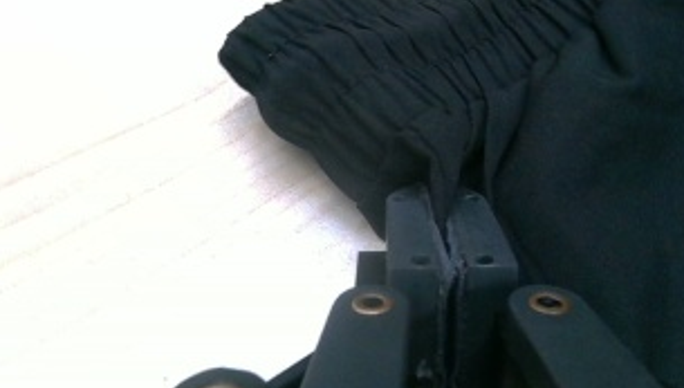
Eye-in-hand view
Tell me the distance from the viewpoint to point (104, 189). Around 0.126 meters.
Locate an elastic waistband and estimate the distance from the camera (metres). (447, 37), 0.140 meters
